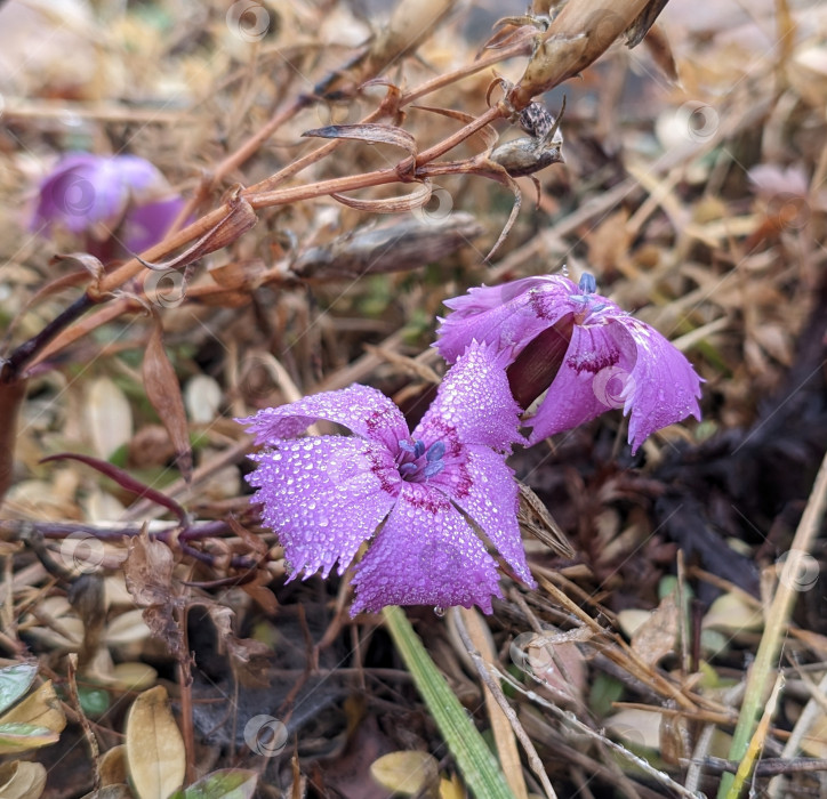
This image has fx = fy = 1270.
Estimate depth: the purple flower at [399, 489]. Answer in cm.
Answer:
13.1 centimetres
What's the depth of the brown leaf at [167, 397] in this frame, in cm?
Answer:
14.9 centimetres
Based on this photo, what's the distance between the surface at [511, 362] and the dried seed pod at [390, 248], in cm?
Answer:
3.6 centimetres
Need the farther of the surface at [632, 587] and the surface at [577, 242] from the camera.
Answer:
the surface at [577, 242]
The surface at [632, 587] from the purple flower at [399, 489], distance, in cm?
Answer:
5.7 centimetres
